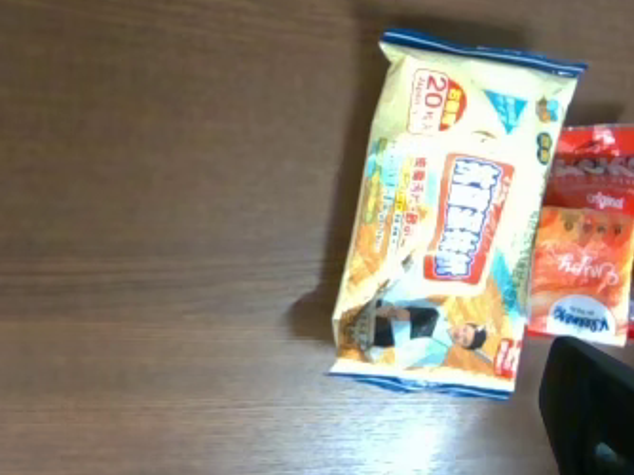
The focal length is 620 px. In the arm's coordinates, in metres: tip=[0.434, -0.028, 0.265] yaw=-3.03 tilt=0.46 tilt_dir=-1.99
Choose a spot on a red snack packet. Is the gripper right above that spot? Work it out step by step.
Red snack packet: at (612, 168)
Going straight down, the gripper lands at: (129, 184)
Offset right in the picture ≈ 0.319 m
Offset up in the picture ≈ 0.009 m
Picture right, in the arm's axes = (cos(yaw), sin(yaw)) = (cos(-3.03), sin(-3.03)) = (-0.994, -0.111)
Picture up, in the arm's axes = (-sin(yaw), cos(yaw)) = (0.111, -0.994)
Move = offset right · picture right + offset up · picture up = 0.319 · (-0.994, -0.111) + 0.009 · (0.111, -0.994) = (-0.316, -0.044) m
New position = tip + move = (0.434, -0.028) + (-0.316, -0.044) = (0.118, -0.072) m
Distance to move = √((-0.316)² + (-0.044)²) = 0.319 m
Lined up (within 0.02 m)? 0.319 ≥ 0.02, so no
